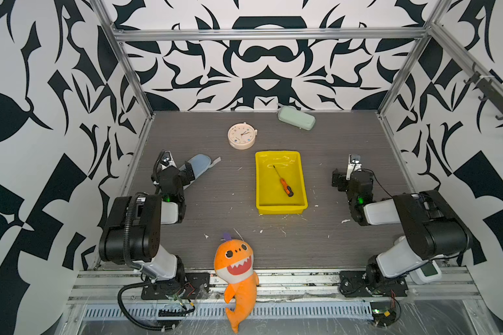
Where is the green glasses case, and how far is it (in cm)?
(304, 121), 116.8 cm
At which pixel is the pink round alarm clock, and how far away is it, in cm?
(241, 136), 110.7 cm
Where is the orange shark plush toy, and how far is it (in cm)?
(233, 259), 71.5 cm
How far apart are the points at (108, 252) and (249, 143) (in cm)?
69.3
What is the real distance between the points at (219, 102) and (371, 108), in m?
0.786
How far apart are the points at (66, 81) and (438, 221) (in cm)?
102.3
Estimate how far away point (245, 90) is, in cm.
118.4
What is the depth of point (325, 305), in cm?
72.3
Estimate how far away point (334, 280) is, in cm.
76.4
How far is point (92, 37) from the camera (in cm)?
89.8
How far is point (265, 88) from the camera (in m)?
1.180
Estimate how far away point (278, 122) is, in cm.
118.4
